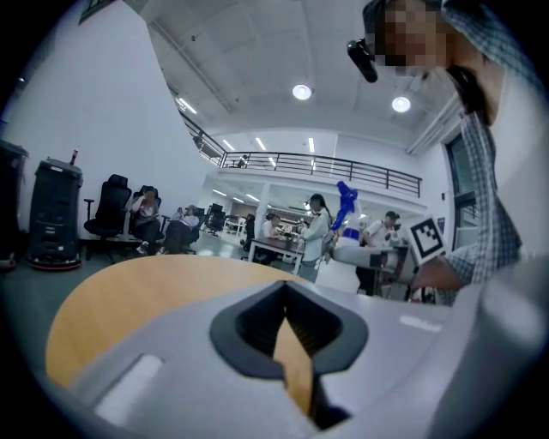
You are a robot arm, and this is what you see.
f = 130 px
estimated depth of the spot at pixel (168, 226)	1.54 meters
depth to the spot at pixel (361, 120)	3.01 meters
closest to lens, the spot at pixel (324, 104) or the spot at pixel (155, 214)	the spot at pixel (155, 214)
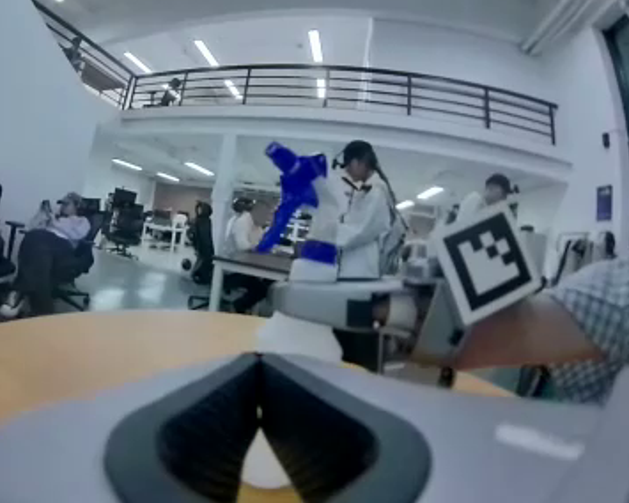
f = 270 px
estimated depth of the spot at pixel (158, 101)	3.37 meters
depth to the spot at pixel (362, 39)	3.90 meters
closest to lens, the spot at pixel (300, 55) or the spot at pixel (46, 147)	the spot at pixel (46, 147)
